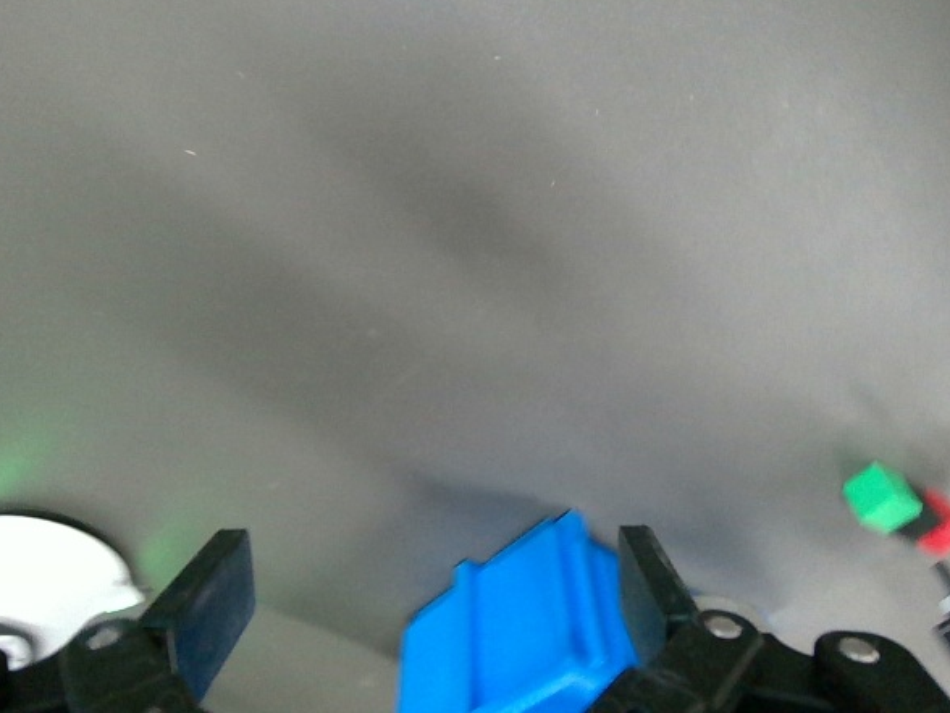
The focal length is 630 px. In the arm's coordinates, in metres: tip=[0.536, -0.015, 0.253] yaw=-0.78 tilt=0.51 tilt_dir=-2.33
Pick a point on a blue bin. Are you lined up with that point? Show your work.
Blue bin: at (527, 632)
Spot straight below the gripper: (452, 194)
Gap right in the picture ≈ 0.049 m
Gap up in the picture ≈ -0.330 m
Picture right, in the arm's axes = (cos(yaw), sin(yaw)) = (cos(-0.78), sin(-0.78)) = (0.711, -0.703)
Picture up, in the arm's axes = (-sin(yaw), cos(yaw)) = (0.703, 0.711)
Move = gap right × picture right + gap up × picture up = 0.049 × (0.711, -0.703) + (-0.330) × (0.703, 0.711) = (-0.197, -0.269) m
Target = tip + move = (0.536, -0.015) + (-0.197, -0.269) = (0.339, -0.284) m
Distance to move = √((-0.197)² + (-0.269)²) = 0.333 m
Lined up (within 0.02 m)? 0.333 ≥ 0.02, so no
